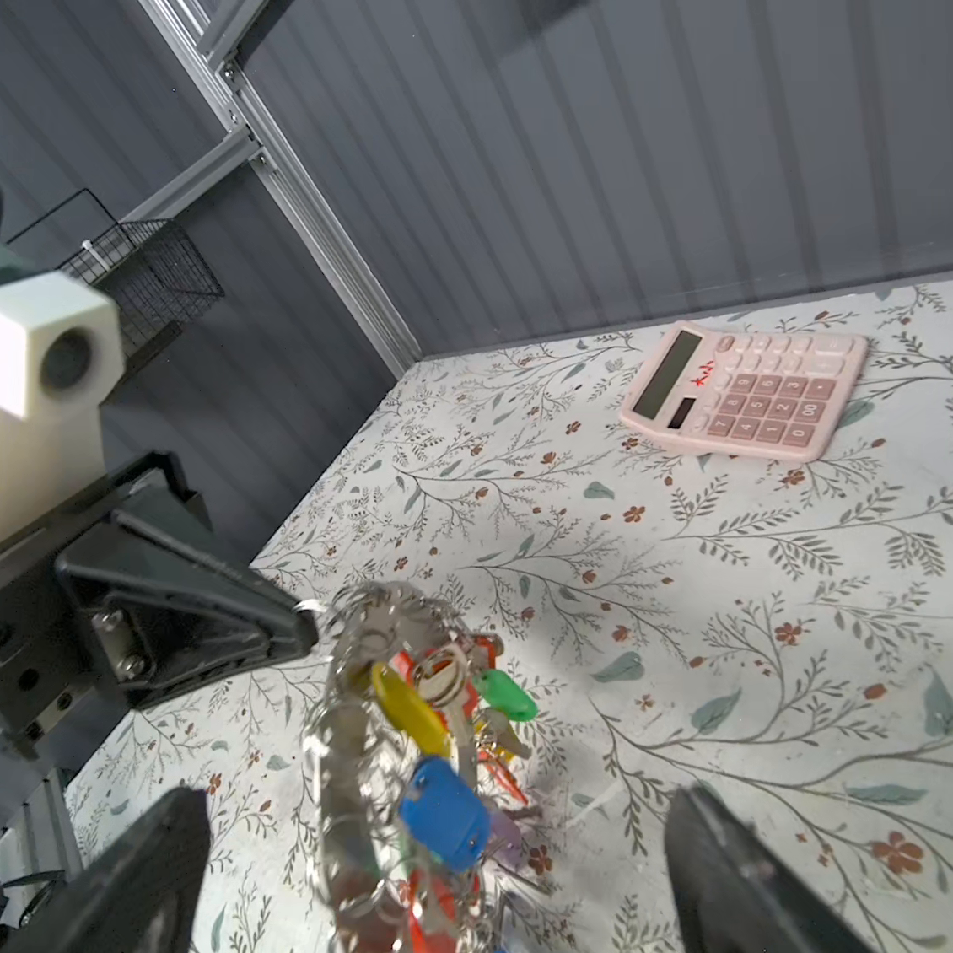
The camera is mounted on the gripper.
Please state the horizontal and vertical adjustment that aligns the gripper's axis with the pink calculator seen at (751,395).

241 millimeters to the right; 43 millimeters down

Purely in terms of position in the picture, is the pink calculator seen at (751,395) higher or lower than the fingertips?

Higher

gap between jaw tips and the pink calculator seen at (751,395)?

Approximately 426 millimeters

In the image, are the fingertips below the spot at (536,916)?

No

